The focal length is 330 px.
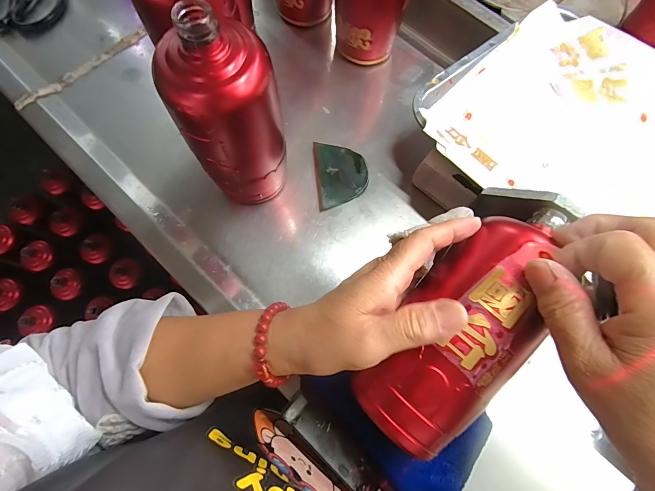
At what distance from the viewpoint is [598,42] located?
37.4cm

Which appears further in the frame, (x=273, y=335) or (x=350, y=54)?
(x=350, y=54)

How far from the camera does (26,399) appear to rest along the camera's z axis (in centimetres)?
20.1

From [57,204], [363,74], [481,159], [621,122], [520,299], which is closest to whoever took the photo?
[520,299]

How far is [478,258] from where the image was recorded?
22.0 cm

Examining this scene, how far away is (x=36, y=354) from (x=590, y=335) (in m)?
0.340

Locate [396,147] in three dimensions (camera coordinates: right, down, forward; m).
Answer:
(0.082, -0.117, 0.388)

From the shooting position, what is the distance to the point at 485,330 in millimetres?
195

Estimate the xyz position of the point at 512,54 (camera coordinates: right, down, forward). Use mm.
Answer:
(208, -215, 366)

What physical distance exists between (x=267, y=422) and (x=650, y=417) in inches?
10.66

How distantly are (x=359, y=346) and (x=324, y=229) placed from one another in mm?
189

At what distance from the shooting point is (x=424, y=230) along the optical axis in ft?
0.697

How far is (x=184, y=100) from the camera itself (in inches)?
8.98

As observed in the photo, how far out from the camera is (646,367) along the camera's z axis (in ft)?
0.455

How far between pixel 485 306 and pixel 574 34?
1.259ft

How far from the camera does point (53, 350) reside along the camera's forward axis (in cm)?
23.9

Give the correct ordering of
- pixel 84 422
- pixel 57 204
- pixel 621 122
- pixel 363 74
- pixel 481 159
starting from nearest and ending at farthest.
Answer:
pixel 84 422
pixel 481 159
pixel 621 122
pixel 363 74
pixel 57 204

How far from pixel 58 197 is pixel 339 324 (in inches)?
37.03

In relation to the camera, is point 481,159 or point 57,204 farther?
point 57,204

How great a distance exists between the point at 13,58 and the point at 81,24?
0.342ft

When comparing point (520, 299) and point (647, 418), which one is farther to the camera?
point (520, 299)

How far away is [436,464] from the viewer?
0.792 feet

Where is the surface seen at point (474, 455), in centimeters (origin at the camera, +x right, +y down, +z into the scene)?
(11.3, 16.1, 25.0)
